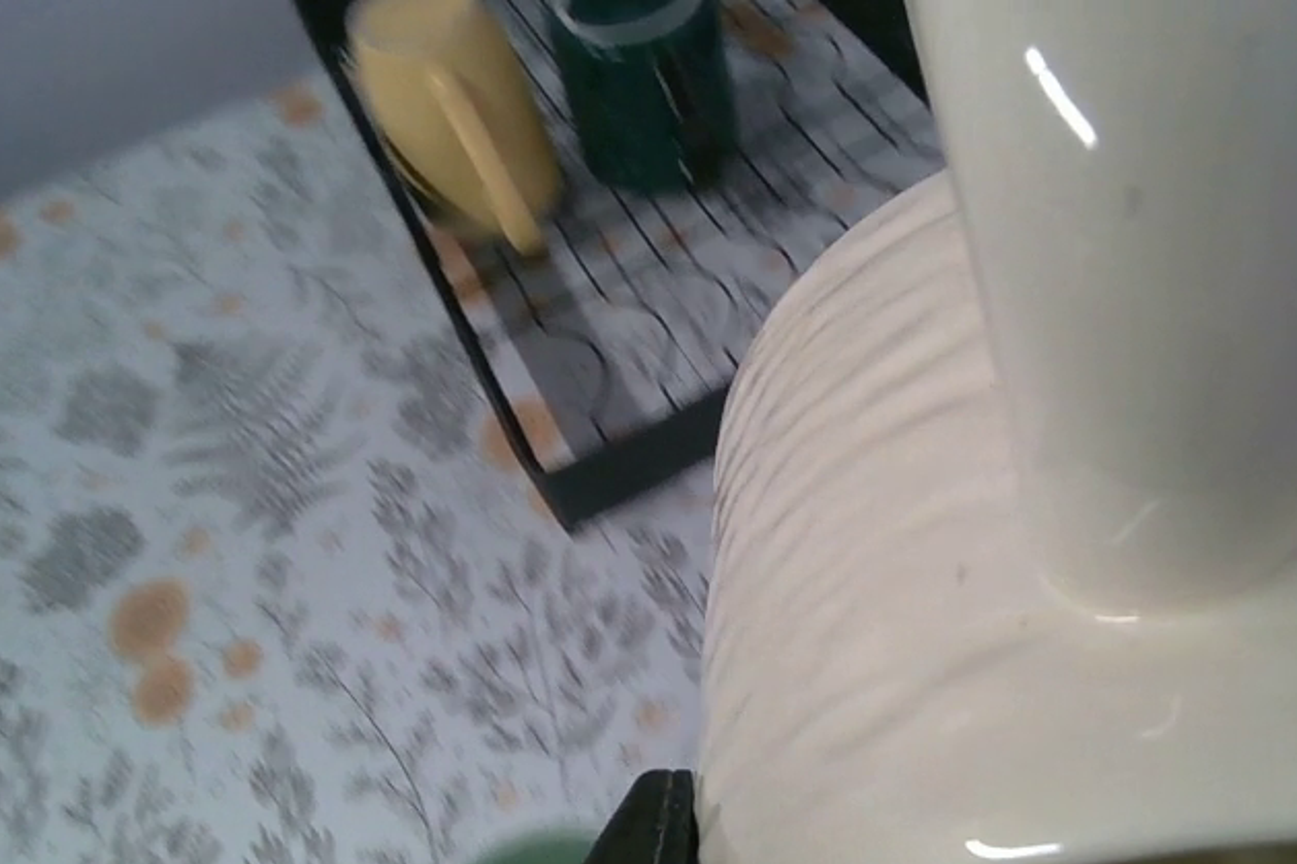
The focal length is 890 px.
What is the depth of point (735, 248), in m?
0.482
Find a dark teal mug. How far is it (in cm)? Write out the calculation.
Location: (650, 71)
Edges: (567, 102), (733, 82)
Apparent span = sqrt((733 - 567)^2 + (102 - 82)^2) = 167 px
Real span: about 8.3 cm
Distance = focal length * real span / apparent span = 890 * 8.3 / 167 = 44.2 cm
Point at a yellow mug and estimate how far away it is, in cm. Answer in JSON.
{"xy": [442, 114], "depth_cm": 40.2}
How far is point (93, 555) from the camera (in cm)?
44.0
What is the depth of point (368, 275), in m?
0.505
